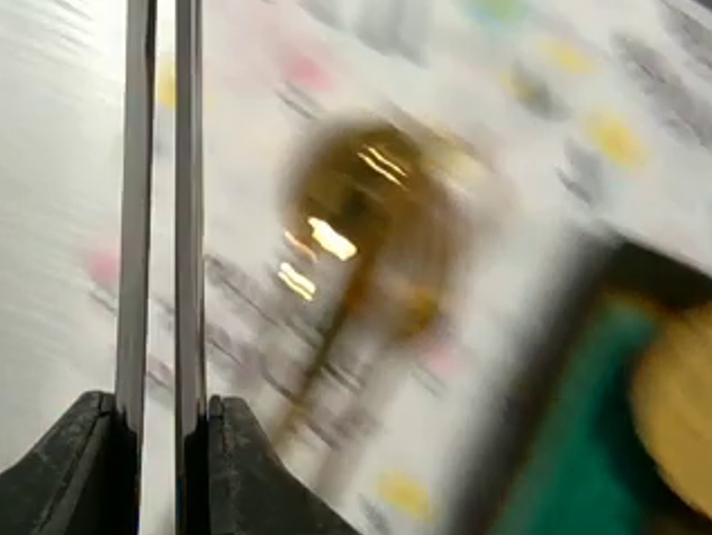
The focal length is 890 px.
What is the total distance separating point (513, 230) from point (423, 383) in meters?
0.07

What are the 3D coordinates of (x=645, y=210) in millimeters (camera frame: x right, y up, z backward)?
(122, 24, -406)

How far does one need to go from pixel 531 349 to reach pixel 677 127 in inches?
4.39

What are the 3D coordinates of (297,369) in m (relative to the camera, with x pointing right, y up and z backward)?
(-0.023, -0.040, -0.347)

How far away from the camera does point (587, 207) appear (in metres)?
0.39

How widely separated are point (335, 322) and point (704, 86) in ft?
0.62

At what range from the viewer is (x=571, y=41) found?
37.0 cm

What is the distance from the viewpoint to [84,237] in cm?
29.9

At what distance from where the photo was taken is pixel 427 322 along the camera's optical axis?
36.9 cm

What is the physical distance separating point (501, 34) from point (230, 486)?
0.29 m

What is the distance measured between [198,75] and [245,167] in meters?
0.04

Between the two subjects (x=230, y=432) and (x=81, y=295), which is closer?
(x=230, y=432)

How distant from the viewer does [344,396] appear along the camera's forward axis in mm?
360

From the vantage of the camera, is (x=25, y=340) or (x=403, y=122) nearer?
(x=25, y=340)

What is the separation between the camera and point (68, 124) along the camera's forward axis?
0.29 metres

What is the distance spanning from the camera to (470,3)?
346 millimetres

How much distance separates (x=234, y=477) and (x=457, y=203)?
0.27m

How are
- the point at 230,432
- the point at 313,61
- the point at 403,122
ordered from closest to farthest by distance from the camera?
the point at 230,432
the point at 313,61
the point at 403,122

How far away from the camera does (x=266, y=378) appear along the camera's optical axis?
1.122 feet

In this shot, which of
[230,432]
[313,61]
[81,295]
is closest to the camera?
[230,432]

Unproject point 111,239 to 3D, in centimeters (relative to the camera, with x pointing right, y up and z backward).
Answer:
(-8.6, 1.0, -30.3)

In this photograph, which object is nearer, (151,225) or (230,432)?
(230,432)

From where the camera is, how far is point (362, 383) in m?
0.36
